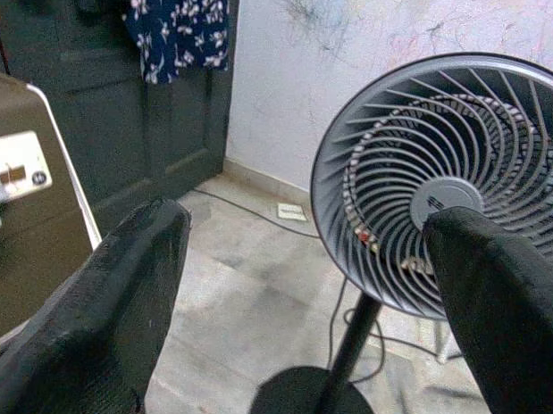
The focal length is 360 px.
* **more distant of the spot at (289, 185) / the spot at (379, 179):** the spot at (289, 185)
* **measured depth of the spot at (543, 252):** 31.5 cm
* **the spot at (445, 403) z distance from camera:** 89.6 cm
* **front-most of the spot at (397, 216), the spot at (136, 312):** the spot at (136, 312)
